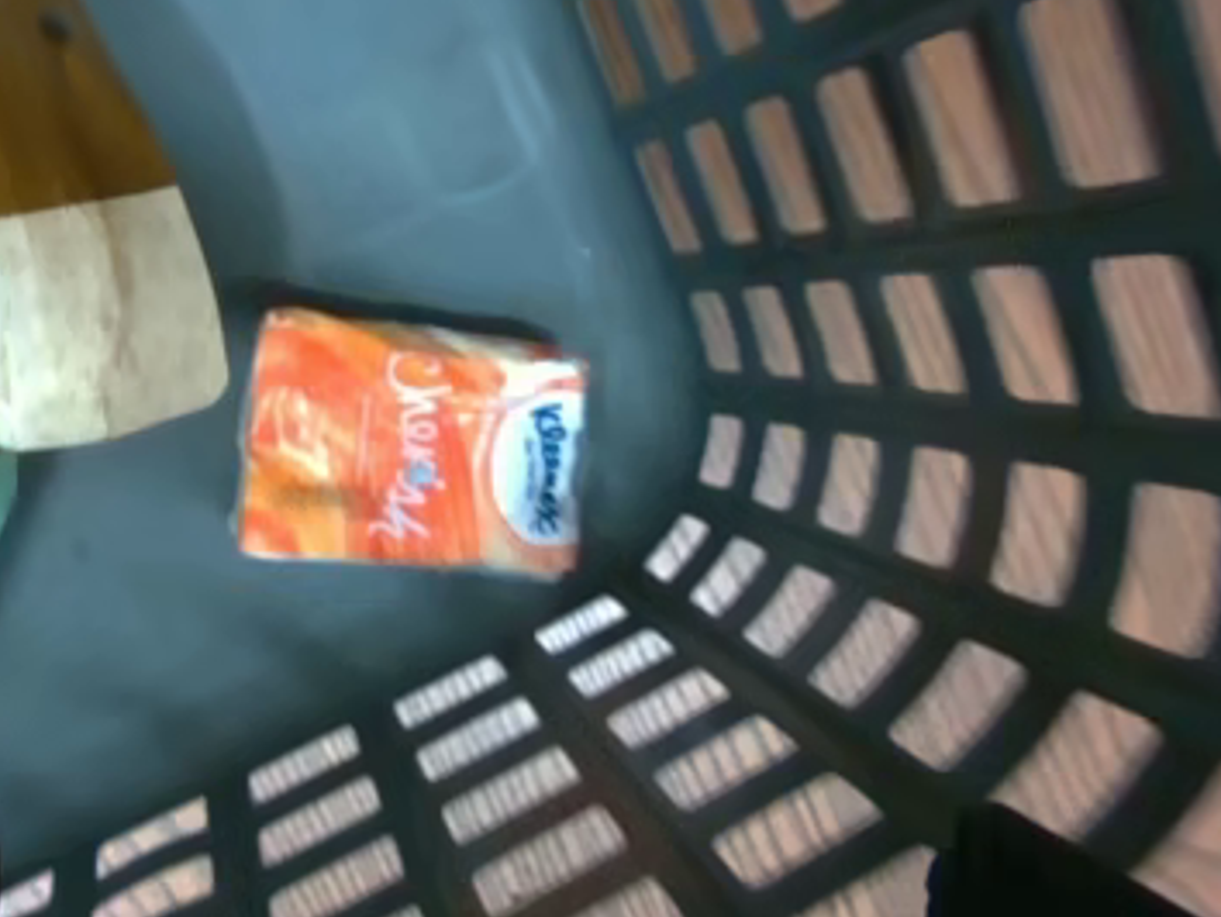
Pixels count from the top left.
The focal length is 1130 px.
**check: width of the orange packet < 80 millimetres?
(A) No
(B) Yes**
B

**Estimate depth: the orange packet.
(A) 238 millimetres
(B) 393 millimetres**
A

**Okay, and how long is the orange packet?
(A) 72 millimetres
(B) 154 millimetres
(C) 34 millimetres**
A

